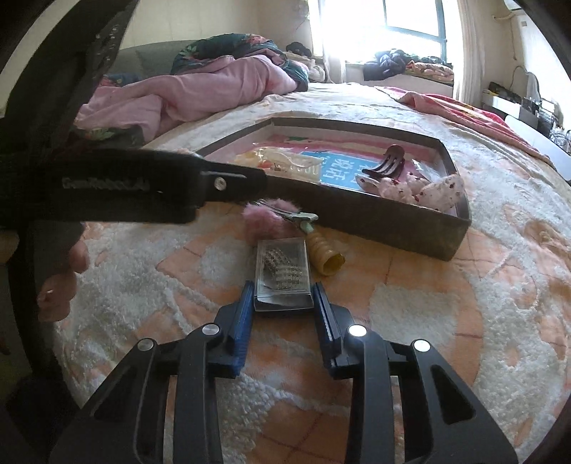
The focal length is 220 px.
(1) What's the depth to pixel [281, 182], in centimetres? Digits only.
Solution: 16.9
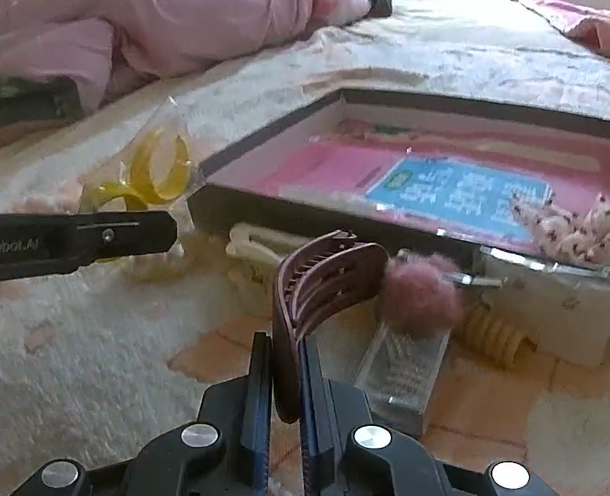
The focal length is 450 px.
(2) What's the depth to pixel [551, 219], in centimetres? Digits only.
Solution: 19.5
